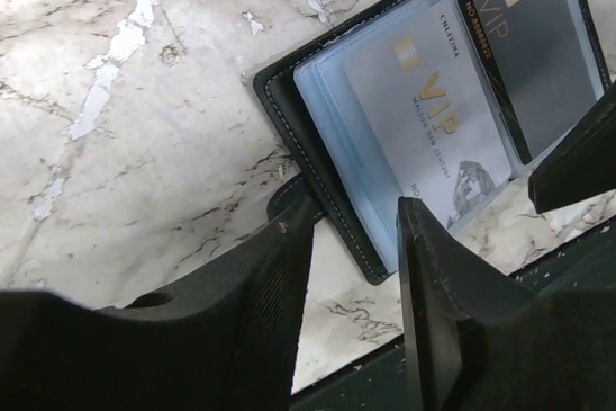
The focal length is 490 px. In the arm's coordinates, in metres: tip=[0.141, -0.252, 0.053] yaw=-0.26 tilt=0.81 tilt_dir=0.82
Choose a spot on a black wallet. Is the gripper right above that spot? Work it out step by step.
Black wallet: at (316, 182)
Spot straight below the gripper: (310, 178)
Offset right in the image ≈ 0.003 m
Offset up in the image ≈ -0.002 m
Image right, in the arm's axes = (cos(yaw), sin(yaw)) = (cos(-0.26), sin(-0.26)) = (0.966, -0.257)
Image up, in the arm's axes = (-sin(yaw), cos(yaw)) = (0.257, 0.966)
Move = offset right × image right + offset up × image up = 0.003 × (0.966, -0.257) + (-0.002) × (0.257, 0.966) = (0.002, -0.003) m
Target = tip + move = (0.141, -0.252) + (0.002, -0.003) = (0.143, -0.255) m
Distance to move = √(0.002² + (-0.003)²) = 0.004 m
Lined up (within 0.02 m)? 0.004 < 0.02, so yes
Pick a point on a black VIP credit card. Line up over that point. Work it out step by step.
Black VIP credit card: at (515, 6)
Spot straight below the gripper: (310, 178)
Offset right in the image ≈ 0.091 m
Offset up in the image ≈ 0.067 m
Image right, in the arm's axes = (cos(yaw), sin(yaw)) = (cos(-0.26), sin(-0.26)) = (0.966, -0.257)
Image up, in the arm's axes = (-sin(yaw), cos(yaw)) = (0.257, 0.966)
Move = offset right × image right + offset up × image up = 0.091 × (0.966, -0.257) + 0.067 × (0.257, 0.966) = (0.105, 0.041) m
Target = tip + move = (0.141, -0.252) + (0.105, 0.041) = (0.246, -0.211) m
Distance to move = √(0.105² + 0.041²) = 0.113 m
Lined up before the move (within 0.02 m)? 0.113 ≥ 0.02, so no
